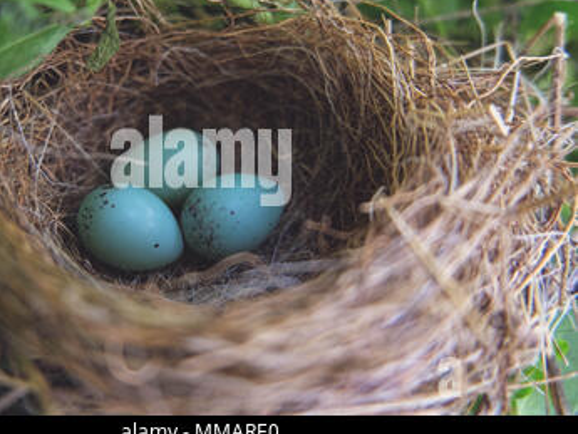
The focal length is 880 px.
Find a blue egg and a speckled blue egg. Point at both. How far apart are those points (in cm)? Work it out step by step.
Blue egg: at (129, 228), depth ~ 21.1 cm
Speckled blue egg: at (175, 163), depth ~ 22.9 cm
Offset in the image plane ~ 1.9 cm
Depth offset = 22.9 - 21.1 = 1.8 cm
Distance = sqrt(offset in the image plane**2 + depth offset**2) = sqrt(1.9**2 + 1.8**2) = 2.6 cm
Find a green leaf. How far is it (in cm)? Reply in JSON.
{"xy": [2, 51], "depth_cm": 18.9}
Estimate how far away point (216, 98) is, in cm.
24.2
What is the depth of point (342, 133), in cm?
22.4
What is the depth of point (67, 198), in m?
0.229
